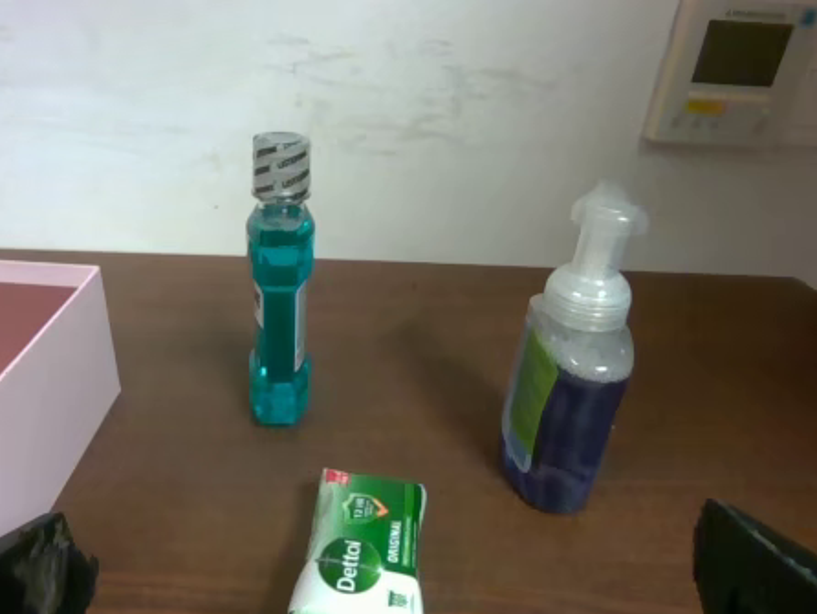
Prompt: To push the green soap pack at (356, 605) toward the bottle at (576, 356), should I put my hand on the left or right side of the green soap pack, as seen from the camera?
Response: left

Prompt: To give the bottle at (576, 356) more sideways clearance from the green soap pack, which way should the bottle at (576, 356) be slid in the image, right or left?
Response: right

